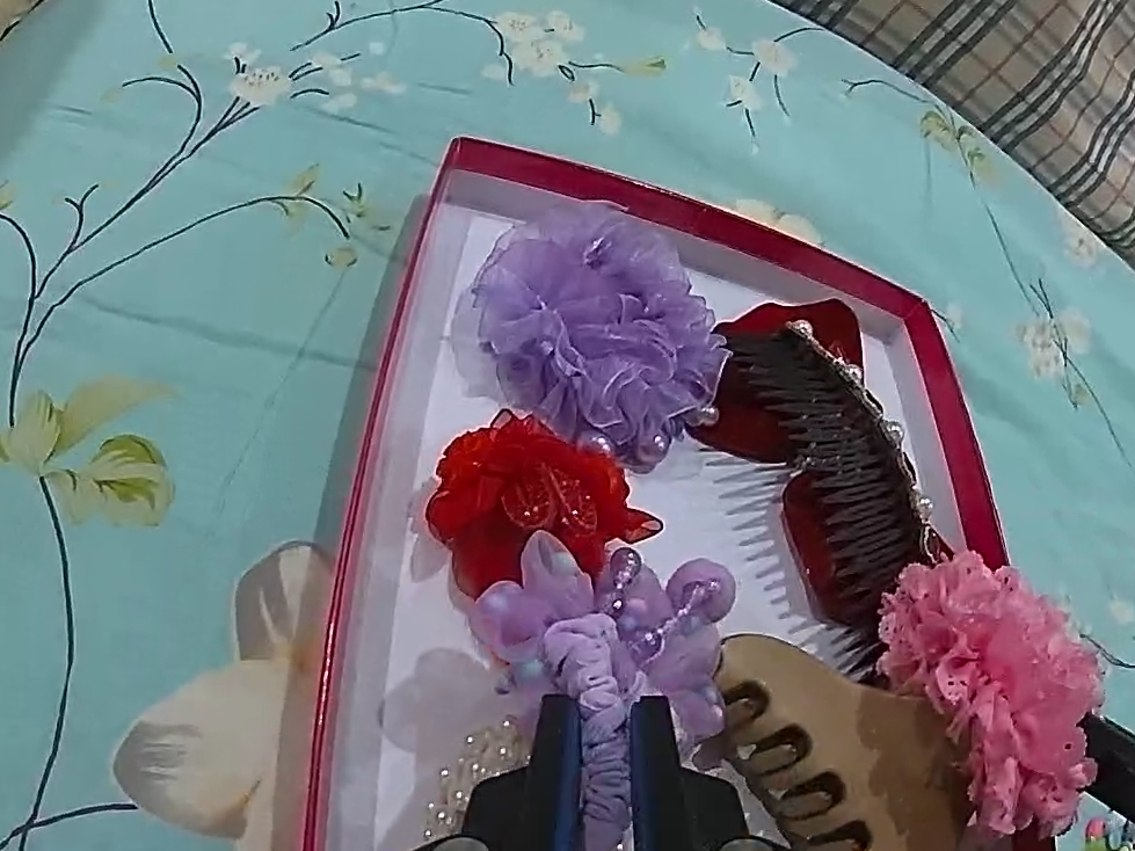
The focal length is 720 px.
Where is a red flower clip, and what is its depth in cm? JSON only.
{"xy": [530, 493], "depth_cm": 16.7}
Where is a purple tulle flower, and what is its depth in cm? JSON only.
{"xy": [598, 331], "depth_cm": 20.0}
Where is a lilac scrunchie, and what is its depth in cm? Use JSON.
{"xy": [610, 635], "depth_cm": 13.9}
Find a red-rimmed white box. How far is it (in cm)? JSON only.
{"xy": [368, 468], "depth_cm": 16.3}
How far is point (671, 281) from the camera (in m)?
0.216
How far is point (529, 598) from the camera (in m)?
0.142
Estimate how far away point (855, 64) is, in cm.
34.0
